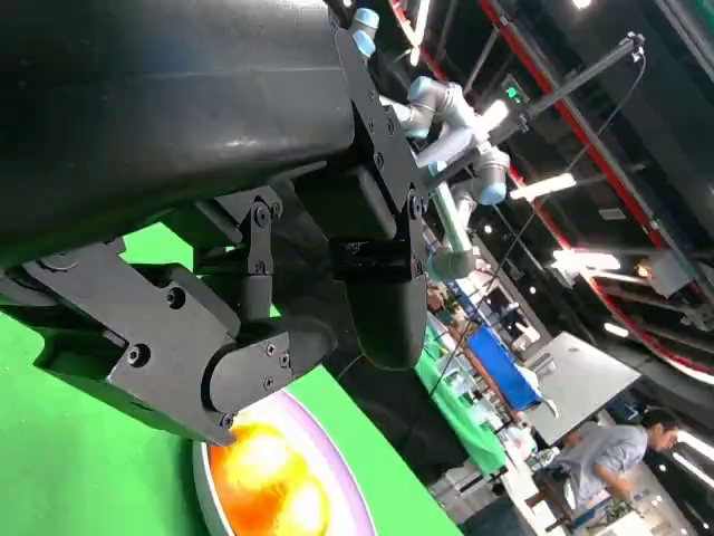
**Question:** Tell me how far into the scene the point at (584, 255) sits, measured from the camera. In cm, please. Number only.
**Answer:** 553.7

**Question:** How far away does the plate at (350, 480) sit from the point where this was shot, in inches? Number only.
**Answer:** 16.0

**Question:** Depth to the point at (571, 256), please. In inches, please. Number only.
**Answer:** 225.9

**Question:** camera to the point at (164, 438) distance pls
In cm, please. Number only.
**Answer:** 27.0

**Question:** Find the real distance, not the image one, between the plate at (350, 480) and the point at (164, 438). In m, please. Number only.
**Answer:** 0.199

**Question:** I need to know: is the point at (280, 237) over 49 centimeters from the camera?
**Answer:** Yes

